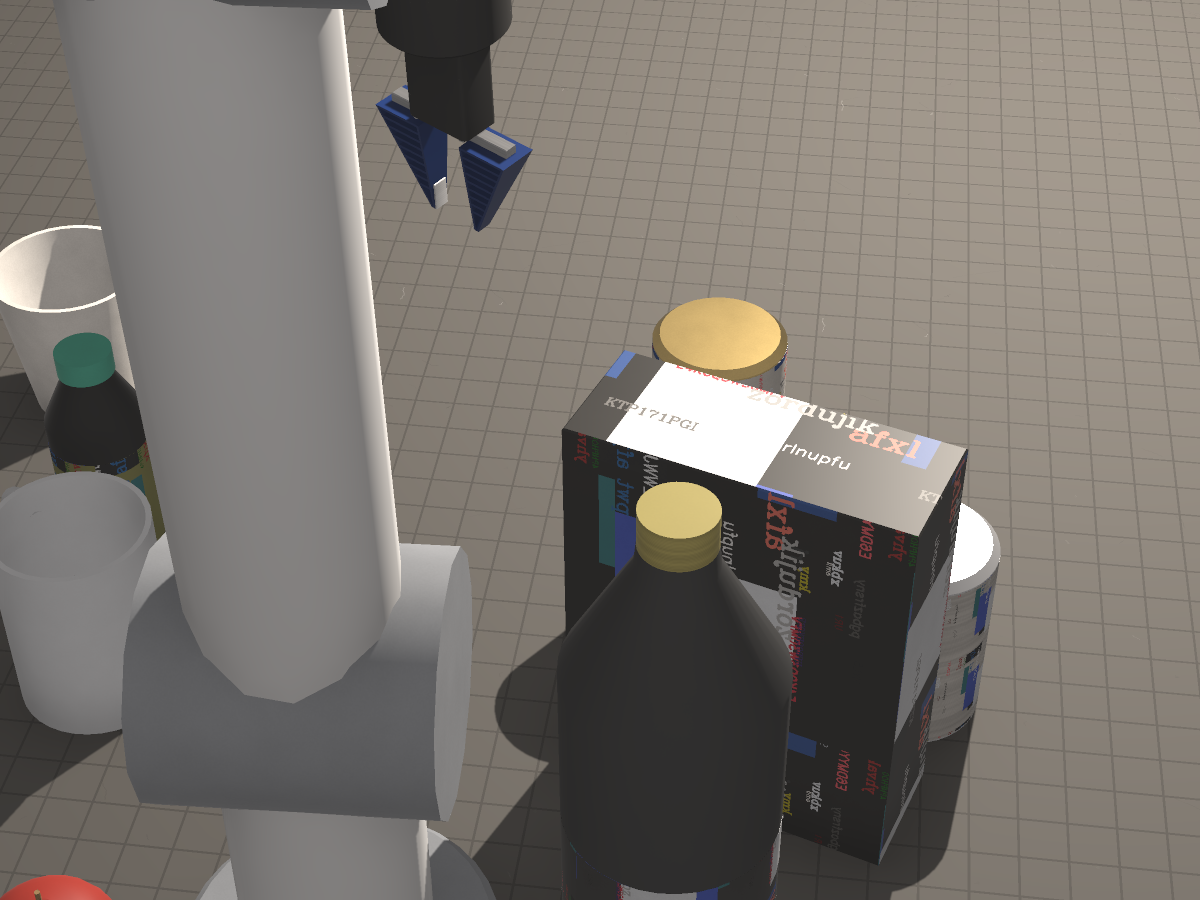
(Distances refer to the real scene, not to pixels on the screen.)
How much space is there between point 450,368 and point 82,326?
0.23m

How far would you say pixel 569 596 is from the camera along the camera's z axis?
1.00 metres

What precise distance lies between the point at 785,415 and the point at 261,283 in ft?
1.13

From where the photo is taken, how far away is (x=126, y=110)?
0.61m

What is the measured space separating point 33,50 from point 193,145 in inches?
42.34

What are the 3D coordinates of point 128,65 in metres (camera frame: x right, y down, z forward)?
(-0.133, -0.108, 0.599)

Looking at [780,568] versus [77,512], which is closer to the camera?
[780,568]

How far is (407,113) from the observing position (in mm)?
1191

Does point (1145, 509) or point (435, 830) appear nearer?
point (435, 830)

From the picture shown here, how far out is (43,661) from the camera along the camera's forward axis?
3.444 feet

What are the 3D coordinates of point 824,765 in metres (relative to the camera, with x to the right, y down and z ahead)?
(0.104, 0.147, 0.987)

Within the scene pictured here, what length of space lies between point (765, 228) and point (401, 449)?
325 millimetres

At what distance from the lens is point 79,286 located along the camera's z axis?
1.29 meters

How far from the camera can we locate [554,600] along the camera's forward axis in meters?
1.15

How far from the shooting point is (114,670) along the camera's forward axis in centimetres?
105.8

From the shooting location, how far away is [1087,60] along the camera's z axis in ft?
5.26

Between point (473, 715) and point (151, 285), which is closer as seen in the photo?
point (151, 285)
